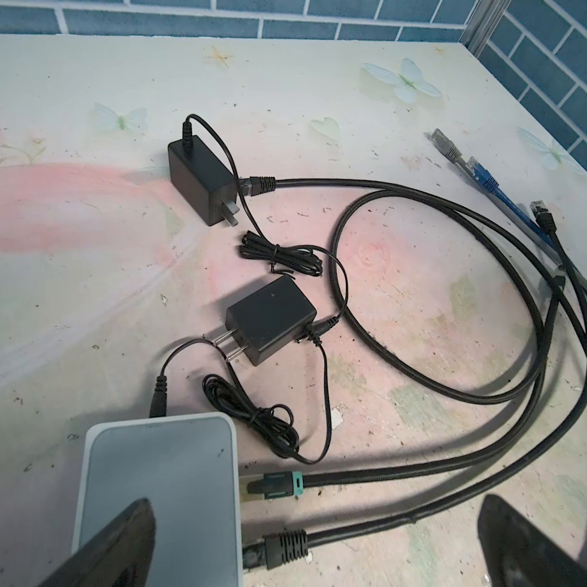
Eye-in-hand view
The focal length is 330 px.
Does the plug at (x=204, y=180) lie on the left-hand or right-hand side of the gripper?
left
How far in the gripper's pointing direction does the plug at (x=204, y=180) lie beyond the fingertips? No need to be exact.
19 cm
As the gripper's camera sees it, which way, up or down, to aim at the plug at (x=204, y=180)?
up
